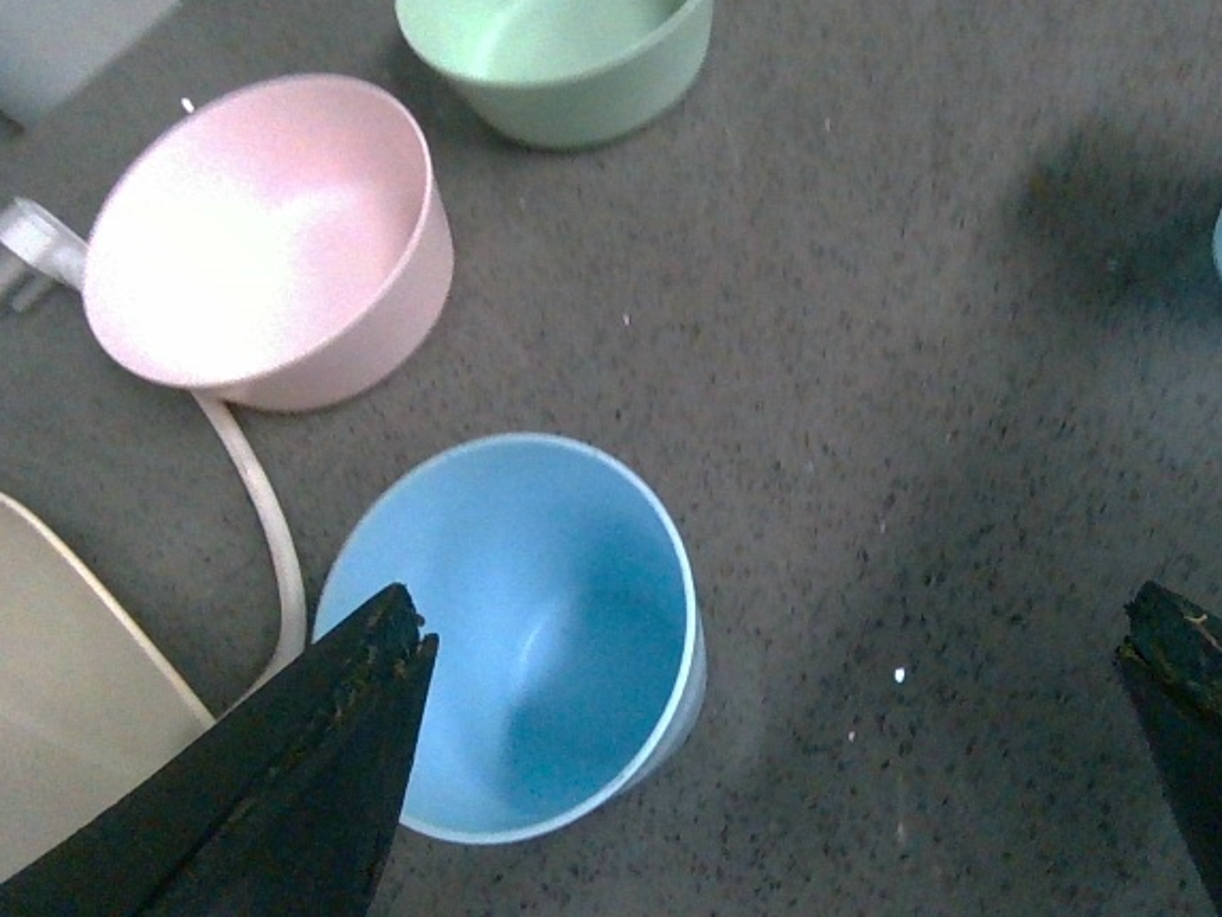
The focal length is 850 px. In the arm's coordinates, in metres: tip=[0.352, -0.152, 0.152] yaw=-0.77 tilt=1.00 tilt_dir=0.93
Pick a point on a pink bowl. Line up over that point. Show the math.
Pink bowl: pixel (271, 261)
Spot straight below the gripper: (809, 733)
Offset right in the picture ≈ -0.191 m
Offset up in the picture ≈ 0.168 m
Picture right, in the arm's axes = (cos(yaw), sin(yaw)) = (cos(-0.77), sin(-0.77)) = (0.718, -0.696)
Picture up, in the arm's axes = (-sin(yaw), cos(yaw)) = (0.696, 0.718)
Move = offset right × picture right + offset up × picture up = -0.191 × (0.718, -0.696) + 0.168 × (0.696, 0.718) = (-0.020, 0.254) m
Target = tip + move = (0.352, -0.152) + (-0.020, 0.254) = (0.332, 0.102) m
Distance to move = √((-0.020)² + 0.254²) = 0.255 m
Lined up to begin with (within 0.02 m)? 0.255 ≥ 0.02, so no
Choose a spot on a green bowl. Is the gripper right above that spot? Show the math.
Green bowl: pixel (557, 5)
Spot straight below the gripper: (809, 733)
Offset right in the picture ≈ -0.088 m
Offset up in the picture ≈ 0.286 m
Picture right, in the arm's axes = (cos(yaw), sin(yaw)) = (cos(-0.77), sin(-0.77)) = (0.718, -0.696)
Picture up, in the arm's axes = (-sin(yaw), cos(yaw)) = (0.696, 0.718)
Move = offset right × picture right + offset up × picture up = -0.088 × (0.718, -0.696) + 0.286 × (0.696, 0.718) = (0.136, 0.267) m
Target = tip + move = (0.352, -0.152) + (0.136, 0.267) = (0.488, 0.115) m
Distance to move = √(0.136² + 0.267²) = 0.300 m
Lined up (within 0.02 m)? 0.300 ≥ 0.02, so no
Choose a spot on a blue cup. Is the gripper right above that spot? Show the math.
Blue cup: pixel (538, 555)
Spot straight below the gripper: (809, 733)
Offset right in the picture ≈ -0.067 m
Offset up in the picture ≈ 0.041 m
Picture right, in the arm's axes = (cos(yaw), sin(yaw)) = (cos(-0.77), sin(-0.77)) = (0.718, -0.696)
Picture up, in the arm's axes = (-sin(yaw), cos(yaw)) = (0.696, 0.718)
Move = offset right × picture right + offset up × picture up = -0.067 × (0.718, -0.696) + 0.041 × (0.696, 0.718) = (-0.020, 0.076) m
Target = tip + move = (0.352, -0.152) + (-0.020, 0.076) = (0.332, -0.076) m
Distance to move = √((-0.020)² + 0.076²) = 0.079 m
Lined up (within 0.02 m)? 0.079 ≥ 0.02, so no
